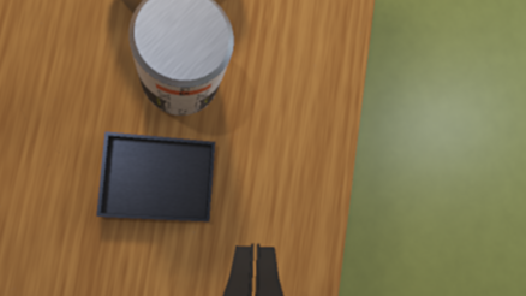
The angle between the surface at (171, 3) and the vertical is 90°.
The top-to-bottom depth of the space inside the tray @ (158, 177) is 0.5 inches.
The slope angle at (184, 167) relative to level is 0°.
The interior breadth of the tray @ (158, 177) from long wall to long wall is 2.7 inches.
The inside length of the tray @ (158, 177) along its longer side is 3.6 inches.
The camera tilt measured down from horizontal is 76°.
